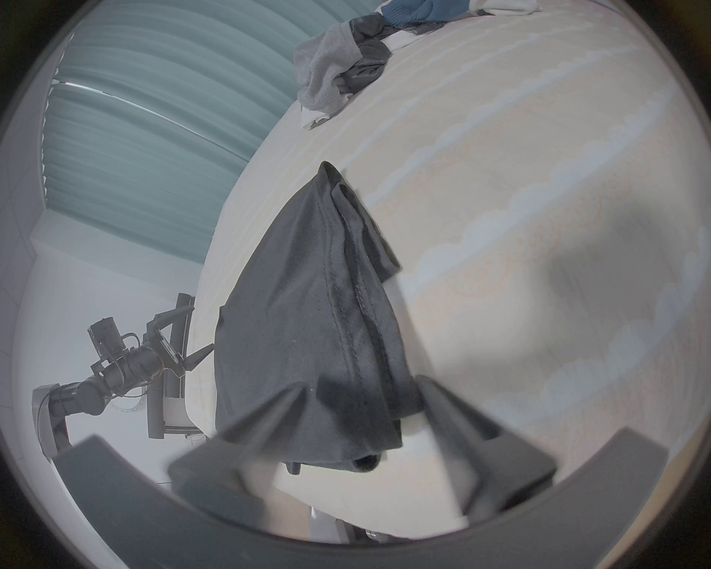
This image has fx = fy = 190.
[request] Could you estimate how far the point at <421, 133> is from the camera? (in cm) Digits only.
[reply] 12
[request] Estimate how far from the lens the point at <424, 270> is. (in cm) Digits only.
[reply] 10
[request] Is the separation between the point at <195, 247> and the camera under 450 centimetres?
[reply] Yes.
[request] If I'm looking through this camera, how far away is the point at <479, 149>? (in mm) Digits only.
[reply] 87
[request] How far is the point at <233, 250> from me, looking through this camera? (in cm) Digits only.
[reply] 43
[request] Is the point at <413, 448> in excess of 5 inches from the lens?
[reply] No.
